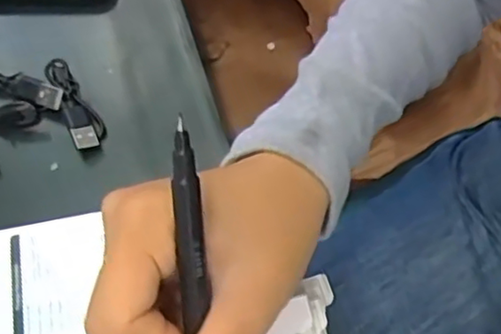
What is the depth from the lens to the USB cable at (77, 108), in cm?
35.9
